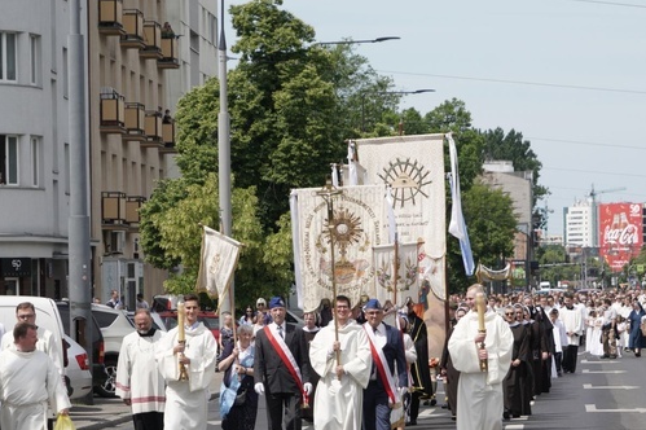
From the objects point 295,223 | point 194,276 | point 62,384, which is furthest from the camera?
point 194,276

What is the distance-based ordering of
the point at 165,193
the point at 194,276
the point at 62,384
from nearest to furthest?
1. the point at 62,384
2. the point at 194,276
3. the point at 165,193

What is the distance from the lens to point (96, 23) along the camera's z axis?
200 feet

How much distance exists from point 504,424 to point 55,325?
6.54 metres

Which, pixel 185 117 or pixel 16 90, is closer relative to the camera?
pixel 16 90

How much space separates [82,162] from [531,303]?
31.6 ft

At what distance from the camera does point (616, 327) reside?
54993mm

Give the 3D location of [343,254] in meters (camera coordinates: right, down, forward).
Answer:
(0.31, 0.59, 27.38)

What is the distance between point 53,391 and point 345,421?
2.84 meters

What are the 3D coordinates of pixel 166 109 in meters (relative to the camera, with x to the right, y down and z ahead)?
(-6.40, -4.31, 75.33)

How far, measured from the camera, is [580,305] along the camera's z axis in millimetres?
50572

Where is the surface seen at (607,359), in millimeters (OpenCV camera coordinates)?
(8376, 4246, 54296)

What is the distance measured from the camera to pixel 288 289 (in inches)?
1973

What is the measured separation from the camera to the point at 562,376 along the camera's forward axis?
4255 cm

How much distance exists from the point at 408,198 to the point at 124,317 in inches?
264

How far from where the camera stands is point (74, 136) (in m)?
29.2

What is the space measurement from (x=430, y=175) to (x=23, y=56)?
22985 mm

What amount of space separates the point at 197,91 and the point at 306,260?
1337 inches

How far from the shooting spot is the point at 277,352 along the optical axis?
19.1m

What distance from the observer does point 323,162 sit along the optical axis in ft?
184

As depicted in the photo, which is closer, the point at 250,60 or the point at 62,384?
the point at 62,384

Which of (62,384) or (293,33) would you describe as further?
(293,33)

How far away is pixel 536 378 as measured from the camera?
109ft
